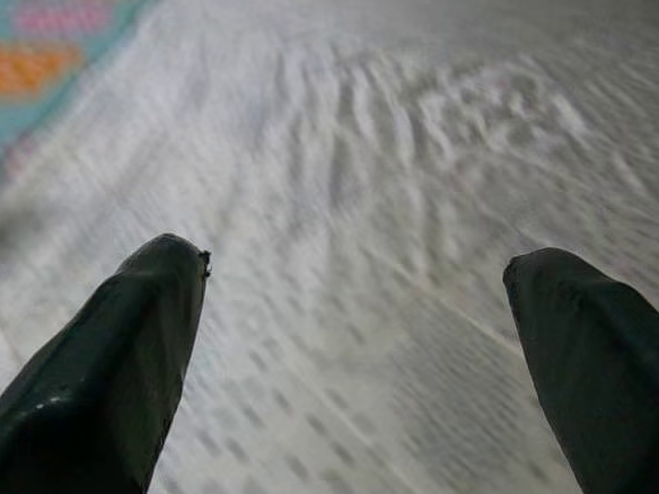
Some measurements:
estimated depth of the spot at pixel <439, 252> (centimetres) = 32.1
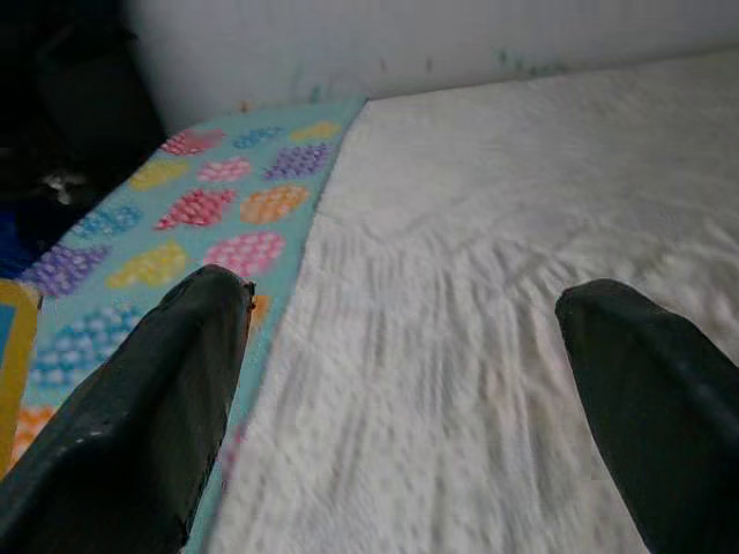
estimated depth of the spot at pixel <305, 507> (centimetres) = 36.8
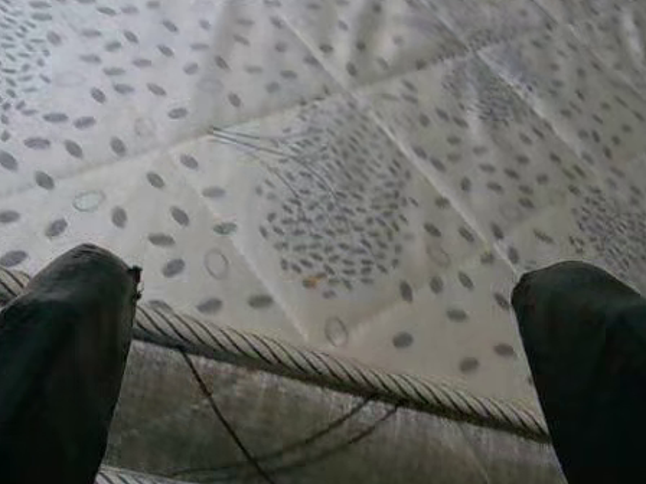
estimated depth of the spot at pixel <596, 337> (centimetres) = 7.9
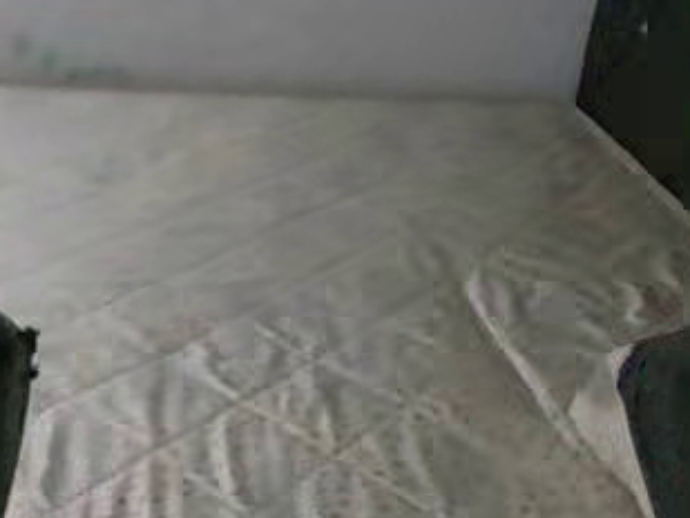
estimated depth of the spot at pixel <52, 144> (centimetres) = 114.2
